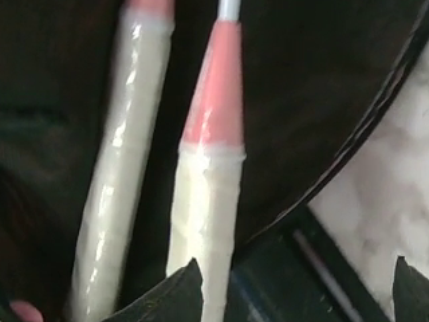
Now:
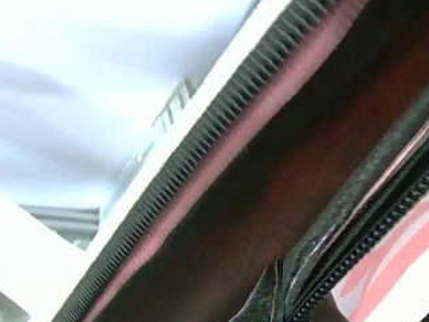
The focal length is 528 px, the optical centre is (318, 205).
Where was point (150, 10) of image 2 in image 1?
out of view
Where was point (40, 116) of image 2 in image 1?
out of view
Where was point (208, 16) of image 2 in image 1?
out of view
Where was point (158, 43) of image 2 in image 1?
out of view
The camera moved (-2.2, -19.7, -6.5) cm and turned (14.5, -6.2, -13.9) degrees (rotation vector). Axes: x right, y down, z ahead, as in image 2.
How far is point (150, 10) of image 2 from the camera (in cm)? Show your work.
In image 1: out of view, so can't triangulate
Depth by eye ≈ 55.9 cm
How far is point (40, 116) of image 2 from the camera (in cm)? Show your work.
In image 1: out of view, so can't triangulate
Depth by eye ≈ 62.8 cm
